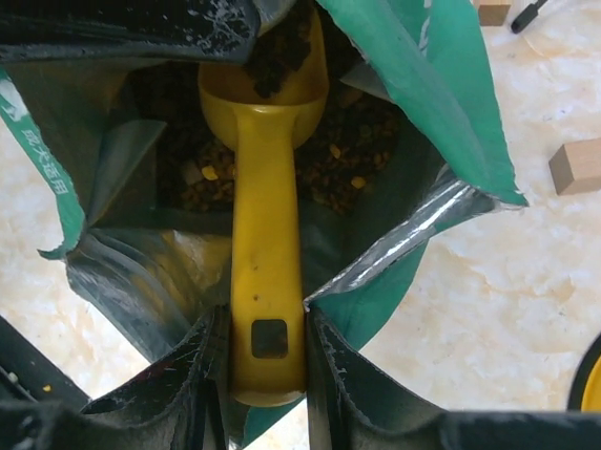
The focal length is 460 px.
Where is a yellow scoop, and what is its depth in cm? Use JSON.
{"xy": [261, 126], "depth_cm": 15.1}
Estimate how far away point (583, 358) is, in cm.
31.5
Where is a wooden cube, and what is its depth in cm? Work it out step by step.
Pixel: (583, 162)
Endpoints: (579, 142), (587, 192)
Apparent size = √((587 - 579)² + (192 - 142)²) = 51 px
True size ≈ 3.9 cm
Depth = focal length × true size / apparent size = 460 × 3.9 / 51 = 35.2 cm
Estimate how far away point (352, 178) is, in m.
0.17
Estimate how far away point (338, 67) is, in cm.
17.5
